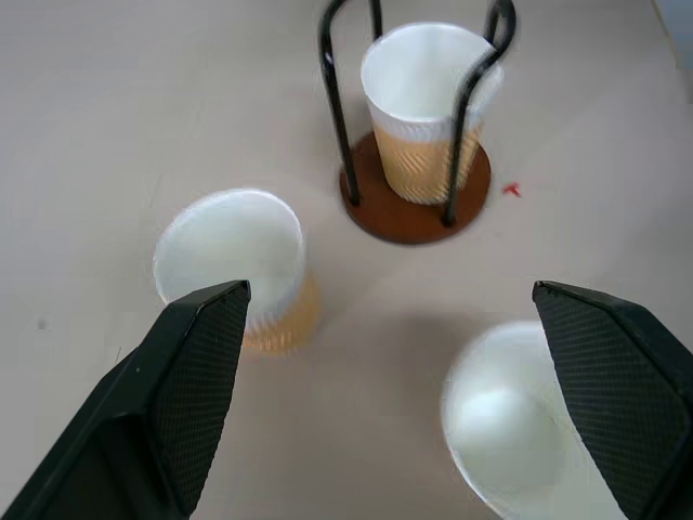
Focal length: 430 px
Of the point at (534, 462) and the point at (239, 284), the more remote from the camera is the point at (534, 462).
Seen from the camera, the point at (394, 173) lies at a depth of 270 millimetres.
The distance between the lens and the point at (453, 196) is 254 millimetres.
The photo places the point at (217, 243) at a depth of 232 millimetres.
